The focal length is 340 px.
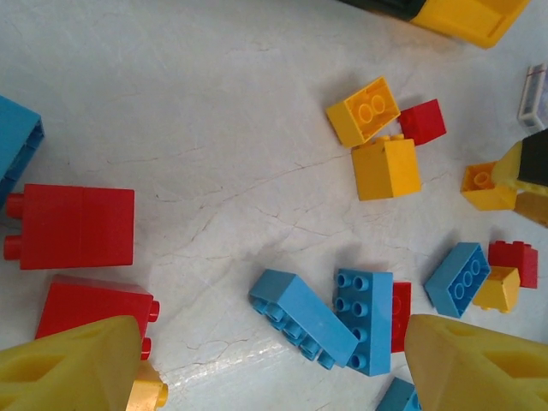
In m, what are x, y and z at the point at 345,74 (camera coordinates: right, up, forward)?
(0.058, 0.101, 0.254)

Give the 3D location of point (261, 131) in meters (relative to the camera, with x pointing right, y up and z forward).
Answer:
(-0.005, 0.047, 0.212)

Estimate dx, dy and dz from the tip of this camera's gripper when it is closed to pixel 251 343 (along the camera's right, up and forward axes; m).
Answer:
(-0.011, -0.046, 0.106)

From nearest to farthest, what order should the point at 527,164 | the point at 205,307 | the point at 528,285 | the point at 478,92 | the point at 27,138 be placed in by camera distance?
the point at 27,138
the point at 205,307
the point at 527,164
the point at 528,285
the point at 478,92

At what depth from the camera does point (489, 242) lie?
1.140ft

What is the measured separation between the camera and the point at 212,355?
186 millimetres

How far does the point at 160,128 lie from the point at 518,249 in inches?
13.53

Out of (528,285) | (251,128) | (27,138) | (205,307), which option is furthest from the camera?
(528,285)

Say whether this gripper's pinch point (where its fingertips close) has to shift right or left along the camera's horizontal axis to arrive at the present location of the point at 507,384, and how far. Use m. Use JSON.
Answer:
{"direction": "right", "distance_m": 0.040}

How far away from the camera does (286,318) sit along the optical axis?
0.609 feet

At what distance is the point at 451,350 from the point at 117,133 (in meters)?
0.165

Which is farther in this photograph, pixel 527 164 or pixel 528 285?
pixel 528 285

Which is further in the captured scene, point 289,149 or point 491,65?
point 491,65

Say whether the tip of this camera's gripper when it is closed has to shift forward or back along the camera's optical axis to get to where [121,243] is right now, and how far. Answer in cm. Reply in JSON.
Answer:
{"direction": "forward", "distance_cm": 4.4}

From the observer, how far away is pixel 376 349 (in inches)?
8.21

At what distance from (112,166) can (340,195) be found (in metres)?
0.151

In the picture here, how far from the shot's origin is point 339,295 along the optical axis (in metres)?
0.232

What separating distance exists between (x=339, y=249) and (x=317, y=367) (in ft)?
0.264

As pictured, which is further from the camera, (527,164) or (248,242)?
(527,164)

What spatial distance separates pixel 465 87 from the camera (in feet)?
1.126

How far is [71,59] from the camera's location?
0.159 m

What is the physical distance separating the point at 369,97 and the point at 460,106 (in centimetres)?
15.2

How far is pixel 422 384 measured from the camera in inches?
3.29

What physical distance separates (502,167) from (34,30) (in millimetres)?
336

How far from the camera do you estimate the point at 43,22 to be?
0.506ft

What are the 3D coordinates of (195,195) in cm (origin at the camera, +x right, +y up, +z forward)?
(-4.1, 0.6, 18.7)

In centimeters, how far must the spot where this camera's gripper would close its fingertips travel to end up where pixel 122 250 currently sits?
7.7
